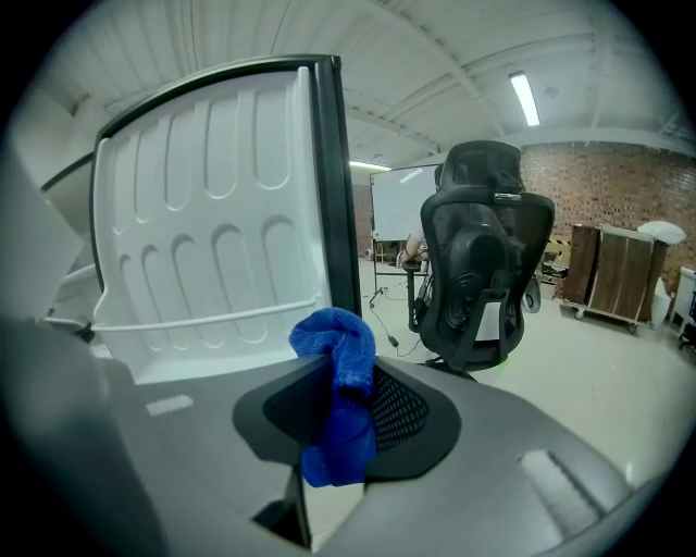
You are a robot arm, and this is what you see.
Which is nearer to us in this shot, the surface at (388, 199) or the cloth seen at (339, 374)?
cloth seen at (339, 374)
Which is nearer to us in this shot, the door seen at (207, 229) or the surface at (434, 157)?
door seen at (207, 229)
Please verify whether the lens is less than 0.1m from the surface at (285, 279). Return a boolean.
False
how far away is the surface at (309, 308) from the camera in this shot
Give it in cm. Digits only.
19.3
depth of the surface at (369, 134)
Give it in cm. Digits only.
245.6
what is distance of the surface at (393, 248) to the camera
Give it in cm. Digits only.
297.9
